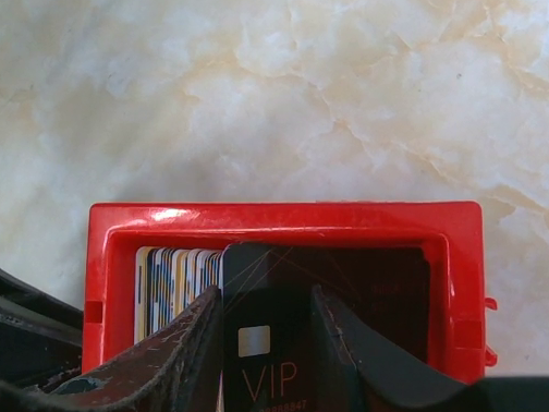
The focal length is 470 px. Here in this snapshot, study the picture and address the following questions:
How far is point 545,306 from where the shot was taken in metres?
0.183

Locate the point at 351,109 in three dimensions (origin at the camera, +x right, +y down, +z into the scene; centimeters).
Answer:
(3.5, -4.3, 21.4)

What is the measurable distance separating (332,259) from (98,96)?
172mm

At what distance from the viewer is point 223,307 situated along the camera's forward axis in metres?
0.130

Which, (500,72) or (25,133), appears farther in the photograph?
(25,133)

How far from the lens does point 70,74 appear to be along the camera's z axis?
0.258 m

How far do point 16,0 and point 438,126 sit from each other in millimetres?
244

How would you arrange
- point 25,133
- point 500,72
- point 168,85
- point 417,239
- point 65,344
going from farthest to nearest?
point 25,133, point 168,85, point 500,72, point 65,344, point 417,239

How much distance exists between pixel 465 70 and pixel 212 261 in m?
0.138

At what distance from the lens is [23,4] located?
0.272m

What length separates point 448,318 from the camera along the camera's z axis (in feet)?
0.412

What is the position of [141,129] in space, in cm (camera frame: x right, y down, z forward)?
(-6.8, -3.9, 24.2)

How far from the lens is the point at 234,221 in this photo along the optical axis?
0.140 meters

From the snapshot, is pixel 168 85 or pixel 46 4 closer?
pixel 168 85

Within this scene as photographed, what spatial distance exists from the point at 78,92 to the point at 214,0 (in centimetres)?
8.7

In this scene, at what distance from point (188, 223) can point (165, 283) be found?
23 mm

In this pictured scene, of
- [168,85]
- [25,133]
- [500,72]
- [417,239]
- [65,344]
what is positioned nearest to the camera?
[417,239]

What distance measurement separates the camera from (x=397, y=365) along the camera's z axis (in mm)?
82

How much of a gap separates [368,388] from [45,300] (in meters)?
0.163

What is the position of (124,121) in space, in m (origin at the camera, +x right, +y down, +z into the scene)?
(-0.077, -0.043, 0.245)

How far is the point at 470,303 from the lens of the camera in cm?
12.5

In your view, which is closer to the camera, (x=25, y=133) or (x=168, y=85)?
(x=168, y=85)

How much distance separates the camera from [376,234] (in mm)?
131
